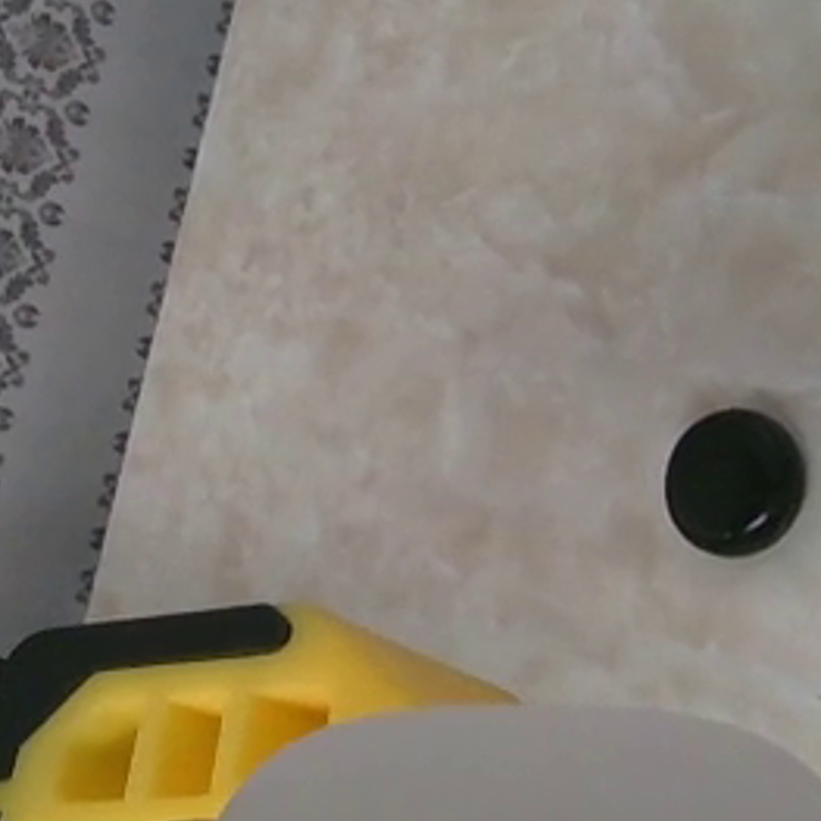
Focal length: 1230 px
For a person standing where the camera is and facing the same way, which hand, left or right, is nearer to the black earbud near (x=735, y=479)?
right
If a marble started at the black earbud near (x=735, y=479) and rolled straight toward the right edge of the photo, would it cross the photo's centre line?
no
